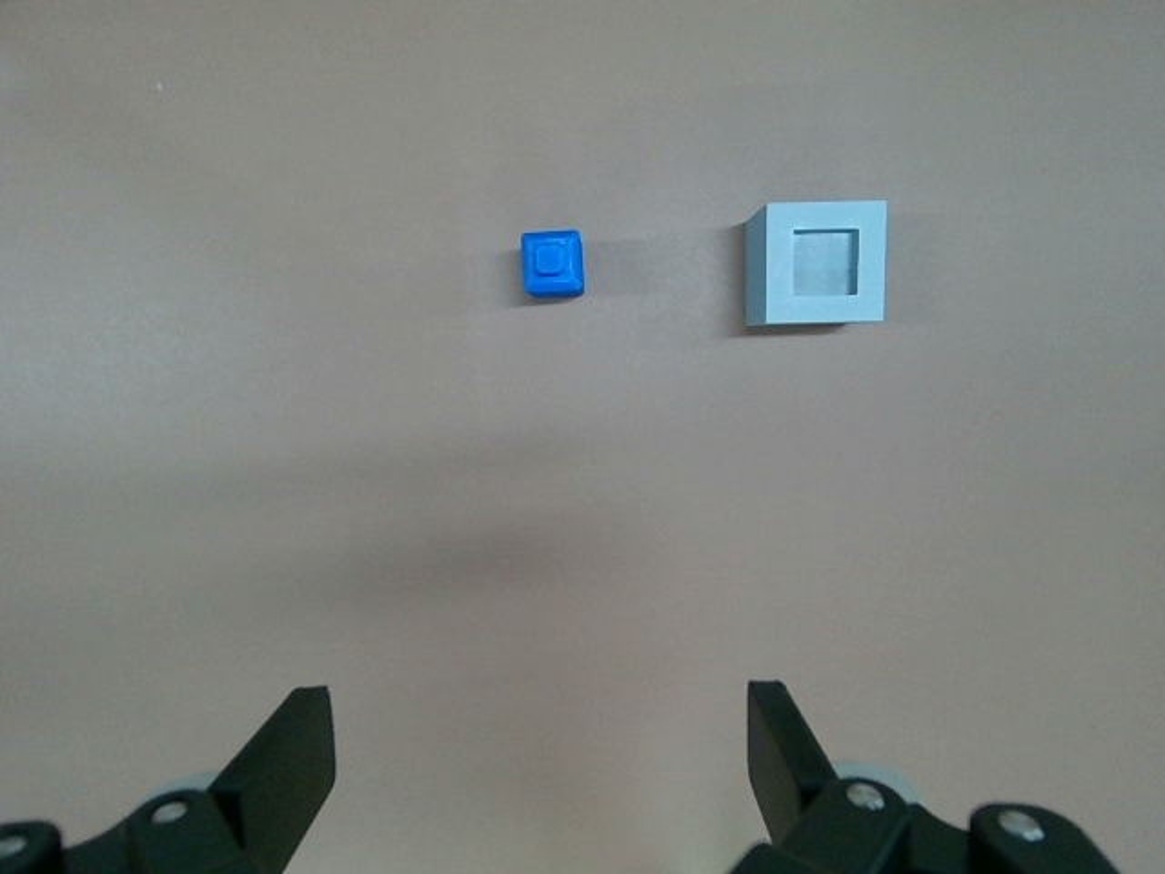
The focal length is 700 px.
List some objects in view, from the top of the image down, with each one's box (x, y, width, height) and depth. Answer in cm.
1. light blue square block: [746, 200, 140, 126], 54.0 cm
2. blue cube: [521, 229, 63, 70], 54.1 cm

